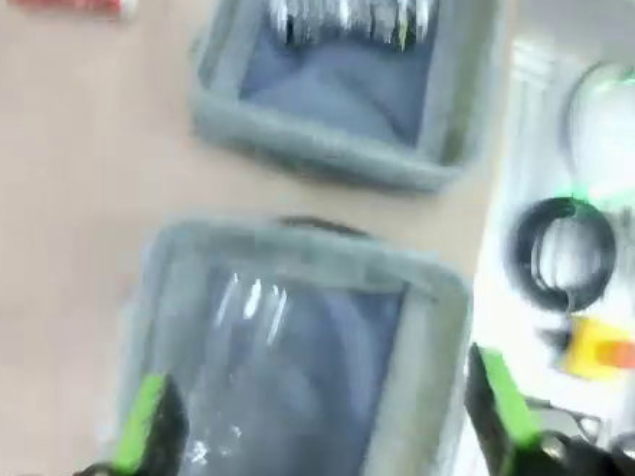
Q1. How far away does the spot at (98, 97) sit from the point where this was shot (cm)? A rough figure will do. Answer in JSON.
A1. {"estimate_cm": 41}

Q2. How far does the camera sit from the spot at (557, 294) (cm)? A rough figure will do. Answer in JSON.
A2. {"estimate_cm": 61}

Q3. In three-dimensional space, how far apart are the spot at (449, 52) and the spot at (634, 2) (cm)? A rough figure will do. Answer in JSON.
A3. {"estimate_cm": 137}

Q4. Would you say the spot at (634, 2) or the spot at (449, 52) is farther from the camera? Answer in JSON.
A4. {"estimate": "spot at (634, 2)"}

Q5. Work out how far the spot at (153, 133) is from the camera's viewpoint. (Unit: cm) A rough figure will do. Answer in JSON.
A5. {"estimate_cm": 42}

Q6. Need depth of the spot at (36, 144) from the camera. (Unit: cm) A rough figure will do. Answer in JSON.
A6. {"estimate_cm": 40}

